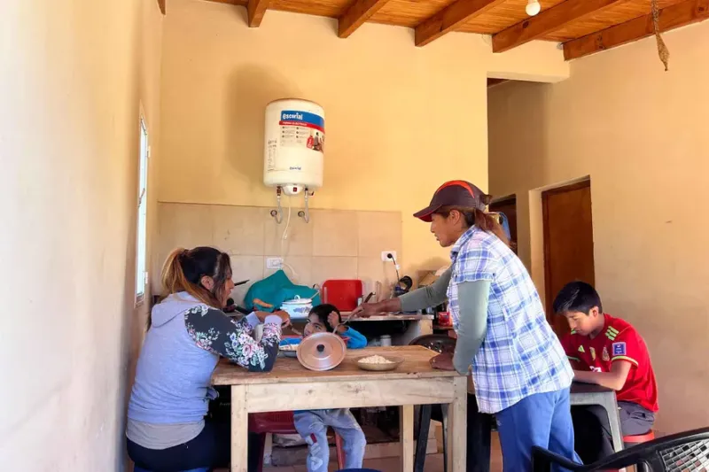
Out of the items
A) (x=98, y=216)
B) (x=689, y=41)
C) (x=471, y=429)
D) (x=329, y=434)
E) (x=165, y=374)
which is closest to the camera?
(x=98, y=216)

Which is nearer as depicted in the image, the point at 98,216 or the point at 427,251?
the point at 98,216

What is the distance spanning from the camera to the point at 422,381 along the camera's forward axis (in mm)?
1801

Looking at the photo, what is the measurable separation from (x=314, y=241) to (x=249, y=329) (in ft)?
6.25

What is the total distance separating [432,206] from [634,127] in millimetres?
2828

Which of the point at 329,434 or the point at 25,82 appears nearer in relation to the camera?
the point at 25,82

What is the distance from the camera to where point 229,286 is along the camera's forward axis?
1.99m

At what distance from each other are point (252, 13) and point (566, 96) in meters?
2.60

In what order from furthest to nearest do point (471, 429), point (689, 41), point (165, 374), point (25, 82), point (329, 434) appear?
point (689, 41) > point (329, 434) > point (471, 429) > point (165, 374) > point (25, 82)

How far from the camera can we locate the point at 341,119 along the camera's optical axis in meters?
4.03

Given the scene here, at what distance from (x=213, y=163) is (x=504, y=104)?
9.80 feet

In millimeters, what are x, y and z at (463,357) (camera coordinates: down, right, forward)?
(372, 336, 1674)

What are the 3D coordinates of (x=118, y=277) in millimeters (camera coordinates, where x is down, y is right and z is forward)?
(138, -784, 1811)

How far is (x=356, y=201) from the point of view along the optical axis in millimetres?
4023

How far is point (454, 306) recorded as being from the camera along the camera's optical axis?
1.72 meters

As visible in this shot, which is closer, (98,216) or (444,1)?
(98,216)

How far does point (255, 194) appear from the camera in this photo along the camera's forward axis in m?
3.82

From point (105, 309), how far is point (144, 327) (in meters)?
1.39

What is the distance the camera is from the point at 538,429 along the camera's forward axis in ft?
5.21

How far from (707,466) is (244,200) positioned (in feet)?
10.3

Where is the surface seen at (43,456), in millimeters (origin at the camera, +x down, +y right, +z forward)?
(387, -544, 956)

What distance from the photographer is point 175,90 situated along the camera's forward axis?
3.72 m

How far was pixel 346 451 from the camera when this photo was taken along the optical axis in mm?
2299
